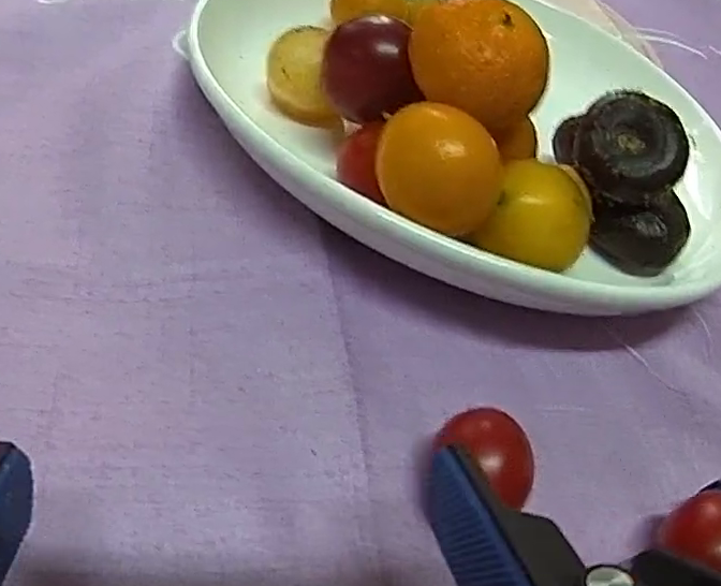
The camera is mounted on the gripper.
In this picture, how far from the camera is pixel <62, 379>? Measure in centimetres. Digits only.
15.7
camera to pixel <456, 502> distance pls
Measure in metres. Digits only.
0.113
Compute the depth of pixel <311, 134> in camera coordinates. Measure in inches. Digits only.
9.6
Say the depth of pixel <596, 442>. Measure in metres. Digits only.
0.188
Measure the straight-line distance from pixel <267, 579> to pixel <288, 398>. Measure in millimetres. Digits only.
49
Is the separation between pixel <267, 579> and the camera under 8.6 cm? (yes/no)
No
